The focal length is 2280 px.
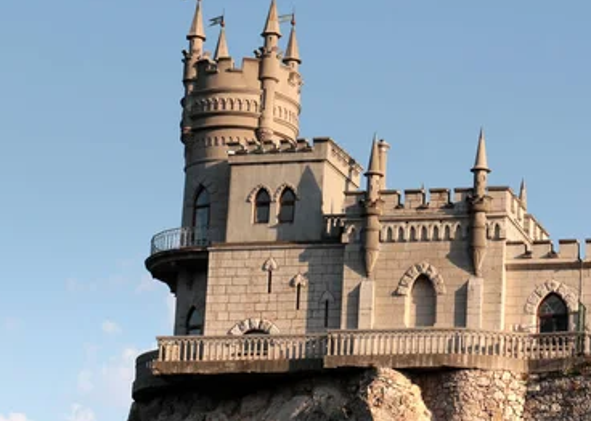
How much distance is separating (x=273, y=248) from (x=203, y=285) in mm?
2903

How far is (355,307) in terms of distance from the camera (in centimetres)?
7142

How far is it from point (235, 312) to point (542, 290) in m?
9.88

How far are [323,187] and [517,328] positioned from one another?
803 cm

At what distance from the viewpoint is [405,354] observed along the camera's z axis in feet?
222

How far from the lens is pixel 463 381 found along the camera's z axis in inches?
2639

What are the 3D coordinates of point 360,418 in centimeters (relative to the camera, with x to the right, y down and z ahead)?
(190, 608, 6665)

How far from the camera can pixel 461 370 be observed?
67.1m

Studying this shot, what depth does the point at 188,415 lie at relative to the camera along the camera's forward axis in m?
71.2

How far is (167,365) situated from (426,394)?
8343 millimetres

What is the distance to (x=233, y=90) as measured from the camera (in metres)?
76.5

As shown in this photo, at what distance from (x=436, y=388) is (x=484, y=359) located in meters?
1.66

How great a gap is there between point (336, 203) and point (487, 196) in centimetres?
571

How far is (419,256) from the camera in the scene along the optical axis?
2809 inches

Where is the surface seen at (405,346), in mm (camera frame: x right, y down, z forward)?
(3286, 4053, 68094)

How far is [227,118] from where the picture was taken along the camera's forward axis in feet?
250

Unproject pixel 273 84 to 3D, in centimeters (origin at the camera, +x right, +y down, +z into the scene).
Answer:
(-73, -424, 7678)

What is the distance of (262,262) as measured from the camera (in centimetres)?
7306
